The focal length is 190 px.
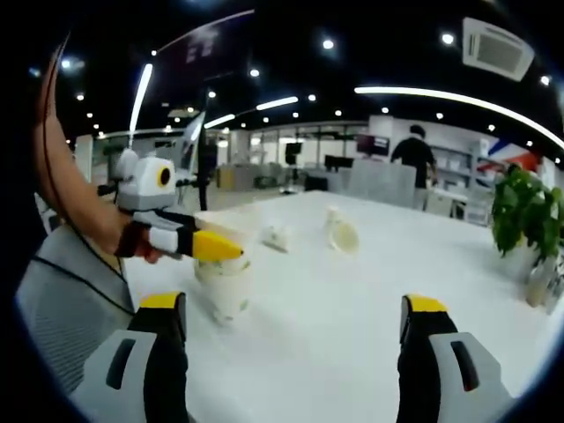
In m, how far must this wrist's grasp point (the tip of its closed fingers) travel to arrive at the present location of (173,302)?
0.09

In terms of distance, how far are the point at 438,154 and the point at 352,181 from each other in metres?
4.27

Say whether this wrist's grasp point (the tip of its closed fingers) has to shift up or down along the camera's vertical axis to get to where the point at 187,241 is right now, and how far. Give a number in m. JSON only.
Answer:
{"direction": "up", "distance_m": 0.030}

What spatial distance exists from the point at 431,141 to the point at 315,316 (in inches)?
210.83

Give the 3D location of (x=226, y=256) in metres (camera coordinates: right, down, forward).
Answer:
(-0.061, 0.039, 0.167)

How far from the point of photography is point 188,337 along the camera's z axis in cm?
17.7

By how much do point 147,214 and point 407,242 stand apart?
0.62 metres

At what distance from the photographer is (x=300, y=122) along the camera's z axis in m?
5.42

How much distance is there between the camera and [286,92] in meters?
4.07

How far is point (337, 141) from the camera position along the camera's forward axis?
541.9 cm

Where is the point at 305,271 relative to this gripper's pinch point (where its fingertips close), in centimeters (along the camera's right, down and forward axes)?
(1.7, 5.8, 23.0)

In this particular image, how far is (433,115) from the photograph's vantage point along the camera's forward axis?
132.89 inches

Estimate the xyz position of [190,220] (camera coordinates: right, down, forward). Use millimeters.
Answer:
(-137, 8, 230)

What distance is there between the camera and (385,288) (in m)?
0.30

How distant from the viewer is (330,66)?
8.572ft

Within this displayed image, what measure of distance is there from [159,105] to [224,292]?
18.627ft

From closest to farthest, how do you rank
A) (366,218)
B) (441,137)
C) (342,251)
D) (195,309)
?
1. (195,309)
2. (342,251)
3. (366,218)
4. (441,137)

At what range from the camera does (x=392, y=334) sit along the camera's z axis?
193 mm

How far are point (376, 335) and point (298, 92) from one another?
16.365 feet

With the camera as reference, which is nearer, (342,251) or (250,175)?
(342,251)

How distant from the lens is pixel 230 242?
17.0 centimetres

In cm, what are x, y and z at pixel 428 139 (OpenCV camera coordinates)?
(361.2, -197.3, 364.3)

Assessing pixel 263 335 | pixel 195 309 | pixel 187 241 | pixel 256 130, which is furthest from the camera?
pixel 256 130

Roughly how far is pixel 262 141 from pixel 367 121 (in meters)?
3.37

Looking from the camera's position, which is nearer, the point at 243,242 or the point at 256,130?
the point at 243,242

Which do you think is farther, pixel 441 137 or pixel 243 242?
pixel 441 137

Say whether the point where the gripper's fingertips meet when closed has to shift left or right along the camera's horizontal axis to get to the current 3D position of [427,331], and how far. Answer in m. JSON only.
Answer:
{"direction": "right", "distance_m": 0.052}
